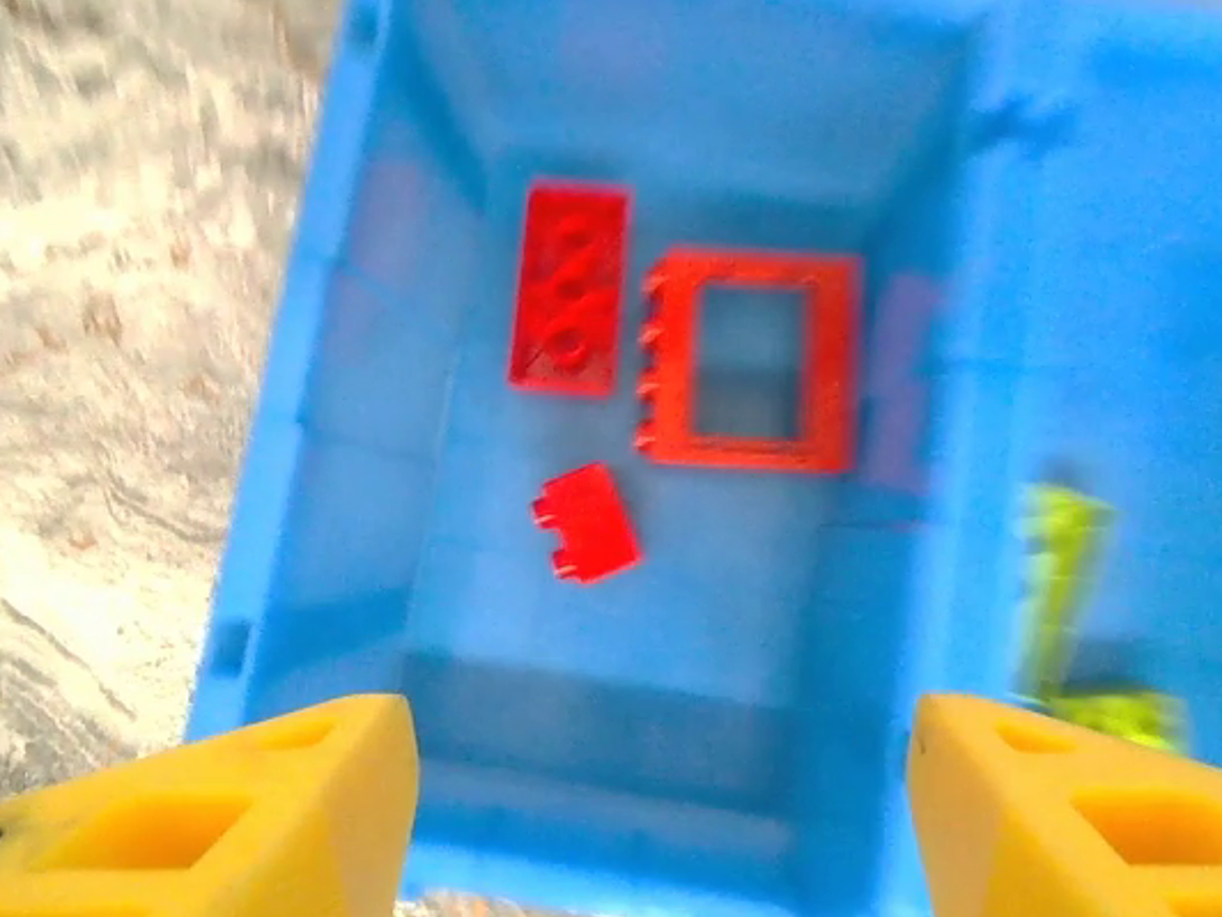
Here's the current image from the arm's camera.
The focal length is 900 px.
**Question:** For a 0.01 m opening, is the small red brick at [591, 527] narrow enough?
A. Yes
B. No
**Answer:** B

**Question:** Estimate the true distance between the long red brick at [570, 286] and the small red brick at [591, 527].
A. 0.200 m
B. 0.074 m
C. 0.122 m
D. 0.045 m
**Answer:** B

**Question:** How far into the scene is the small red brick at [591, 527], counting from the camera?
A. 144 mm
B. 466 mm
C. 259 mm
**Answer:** C

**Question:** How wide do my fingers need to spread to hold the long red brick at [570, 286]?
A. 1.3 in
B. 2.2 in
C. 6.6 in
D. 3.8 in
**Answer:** A

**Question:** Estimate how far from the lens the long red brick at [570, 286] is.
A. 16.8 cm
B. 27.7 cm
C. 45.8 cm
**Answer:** B

